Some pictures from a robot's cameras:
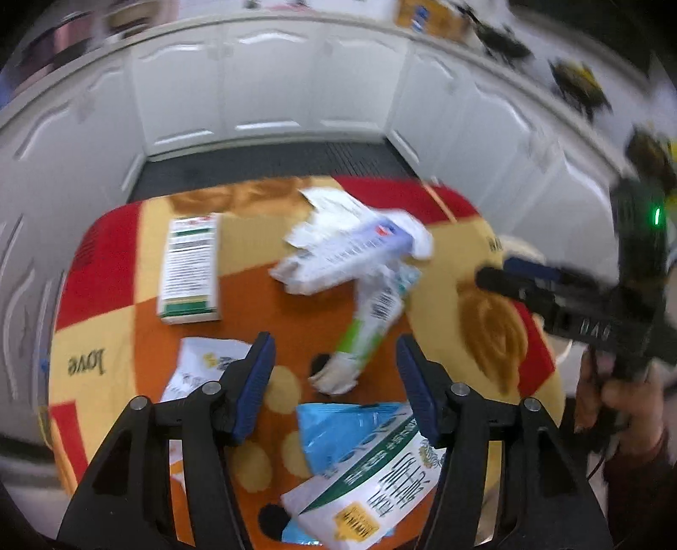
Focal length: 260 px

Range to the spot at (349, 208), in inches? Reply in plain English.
The distance from the camera to the spot at (349, 208) is 10.8 in.
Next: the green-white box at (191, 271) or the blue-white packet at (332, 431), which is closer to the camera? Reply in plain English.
In this photo, of the green-white box at (191, 271) and the blue-white packet at (332, 431), the one closer to the camera is the blue-white packet.
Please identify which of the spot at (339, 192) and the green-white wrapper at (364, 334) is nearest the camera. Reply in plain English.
Weighing the spot at (339, 192) against the green-white wrapper at (364, 334) for camera distance, the nearer is the green-white wrapper at (364, 334).
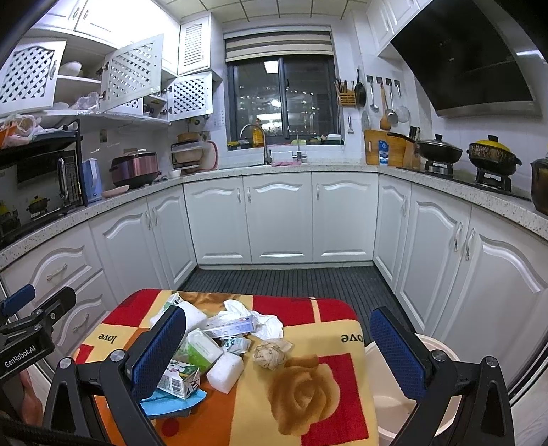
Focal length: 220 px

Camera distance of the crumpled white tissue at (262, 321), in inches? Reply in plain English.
From the lens, the crumpled white tissue at (262, 321) is about 15.0 in away.
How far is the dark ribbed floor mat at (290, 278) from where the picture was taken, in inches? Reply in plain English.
Judging by eye, the dark ribbed floor mat at (290, 278) is 58.9 in from the camera.
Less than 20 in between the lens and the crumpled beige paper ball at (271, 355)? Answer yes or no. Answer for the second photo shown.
Yes
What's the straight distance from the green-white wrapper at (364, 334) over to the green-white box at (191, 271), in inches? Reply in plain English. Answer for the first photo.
The distance separating the green-white wrapper at (364, 334) and the green-white box at (191, 271) is roughly 5.9 in.
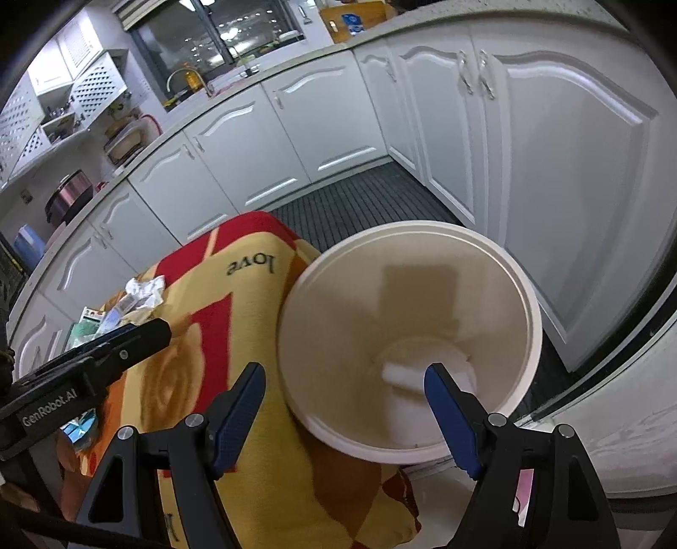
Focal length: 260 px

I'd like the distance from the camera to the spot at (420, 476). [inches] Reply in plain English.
The camera is separated from the spot at (420, 476) by 18.8 in.
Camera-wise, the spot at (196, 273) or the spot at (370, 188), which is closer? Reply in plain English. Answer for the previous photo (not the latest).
Comparing the spot at (196, 273) with the spot at (370, 188), the nearer to the camera is the spot at (370, 188).
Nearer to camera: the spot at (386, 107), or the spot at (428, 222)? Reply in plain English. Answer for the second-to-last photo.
Between the spot at (386, 107) and the spot at (428, 222), the one more in the foreground is the spot at (428, 222).
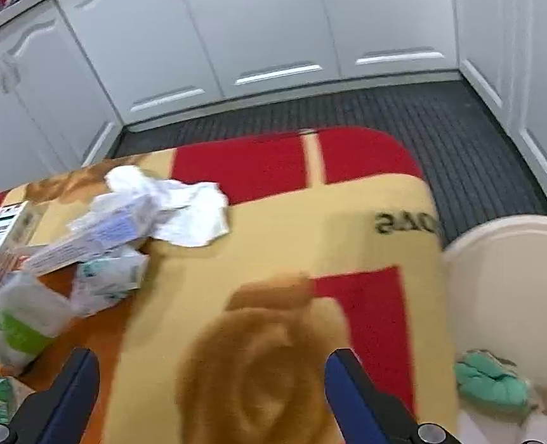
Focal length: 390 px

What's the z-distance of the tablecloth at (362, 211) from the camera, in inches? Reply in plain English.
The range from the camera to the tablecloth at (362, 211) is 10.7 in.
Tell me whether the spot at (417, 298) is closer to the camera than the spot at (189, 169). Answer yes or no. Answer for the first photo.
Yes
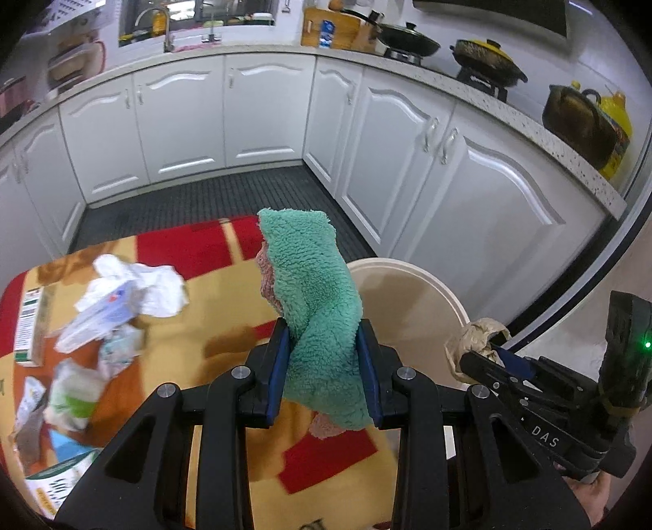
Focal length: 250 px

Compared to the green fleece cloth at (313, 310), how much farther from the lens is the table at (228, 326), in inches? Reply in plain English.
Along the depth axis, the table at (228, 326) lies beyond the green fleece cloth at (313, 310) by 4.7 in.
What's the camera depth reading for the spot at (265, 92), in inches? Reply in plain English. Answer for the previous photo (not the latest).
The distance from the camera to the spot at (265, 92) is 57.4 in.
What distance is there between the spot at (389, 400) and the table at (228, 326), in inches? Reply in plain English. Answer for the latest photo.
The estimated distance from the table at (228, 326) to the spot at (389, 400) is 7.8 in.
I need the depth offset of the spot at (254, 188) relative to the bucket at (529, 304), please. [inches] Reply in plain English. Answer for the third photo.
The front-to-back separation from the bucket at (529, 304) back to the spot at (254, 188) is 43.9 in.
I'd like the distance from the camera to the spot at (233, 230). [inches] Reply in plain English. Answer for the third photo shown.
Seen from the camera, the spot at (233, 230) lies at a depth of 12.4 in.
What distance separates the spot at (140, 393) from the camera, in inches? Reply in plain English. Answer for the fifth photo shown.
The camera is separated from the spot at (140, 393) by 6.5 in.
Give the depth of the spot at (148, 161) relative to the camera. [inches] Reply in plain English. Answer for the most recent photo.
Seen from the camera, the spot at (148, 161) lies at a depth of 40.0 in.
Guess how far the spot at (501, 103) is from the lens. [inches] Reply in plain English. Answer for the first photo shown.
The camera sees the spot at (501, 103) at a depth of 24.0 in.
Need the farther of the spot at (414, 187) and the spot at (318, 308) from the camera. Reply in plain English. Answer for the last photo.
Of the two, the spot at (414, 187) and the spot at (318, 308), the farther is the spot at (414, 187).
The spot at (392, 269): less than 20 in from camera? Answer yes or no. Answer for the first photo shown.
Yes
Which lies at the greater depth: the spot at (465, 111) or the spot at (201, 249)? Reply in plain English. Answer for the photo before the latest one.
When the spot at (465, 111) and the spot at (201, 249) are compared by camera distance, the farther is the spot at (465, 111).
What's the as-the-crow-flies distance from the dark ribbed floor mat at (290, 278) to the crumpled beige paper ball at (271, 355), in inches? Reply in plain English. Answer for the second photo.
The segment joining the dark ribbed floor mat at (290, 278) and the crumpled beige paper ball at (271, 355) has a length of 48.9 in.
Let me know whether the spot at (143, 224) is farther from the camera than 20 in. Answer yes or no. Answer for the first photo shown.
No
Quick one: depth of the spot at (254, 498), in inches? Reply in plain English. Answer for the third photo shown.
The distance between the camera and the spot at (254, 498) comes out to 4.7 in.
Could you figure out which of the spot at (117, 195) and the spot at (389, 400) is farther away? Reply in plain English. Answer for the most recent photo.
Of the two, the spot at (117, 195) and the spot at (389, 400), the farther is the spot at (117, 195).
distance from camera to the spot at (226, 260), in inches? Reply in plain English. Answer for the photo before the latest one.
Measured from the camera, the spot at (226, 260) is 10.5 in away.
